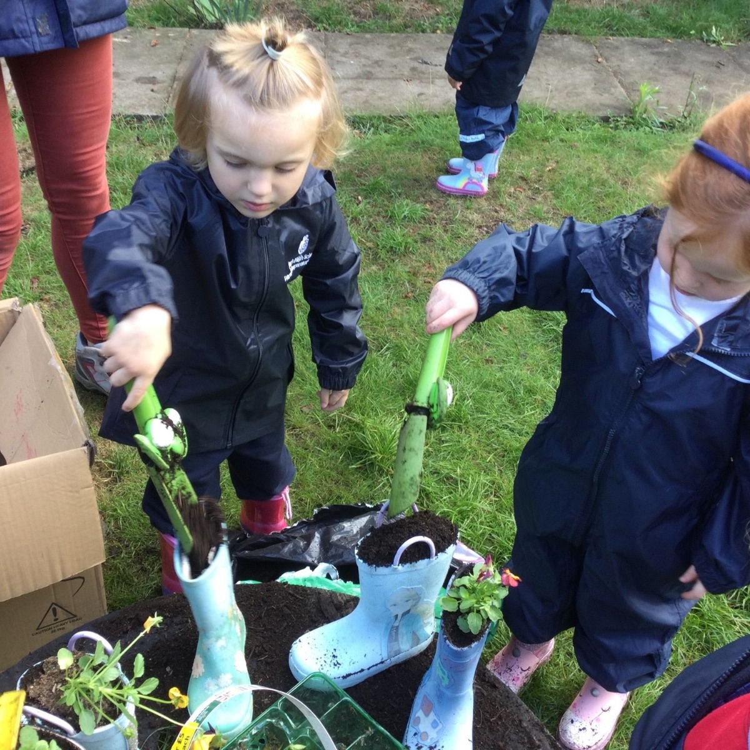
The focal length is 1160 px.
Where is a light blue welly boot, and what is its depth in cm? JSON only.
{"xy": [217, 641], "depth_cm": 103.3}
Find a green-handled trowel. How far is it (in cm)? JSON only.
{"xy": [420, 422], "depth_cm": 106.0}
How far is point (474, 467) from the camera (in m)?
1.813
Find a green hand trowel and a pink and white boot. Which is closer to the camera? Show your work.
Green hand trowel: at (175, 480), depth ≈ 98.2 cm
Pink and white boot: at (519, 662), depth ≈ 147.3 cm
Depths: 98.2 < 147.3
Answer: green hand trowel
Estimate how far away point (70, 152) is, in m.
1.470
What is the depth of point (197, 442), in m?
1.347
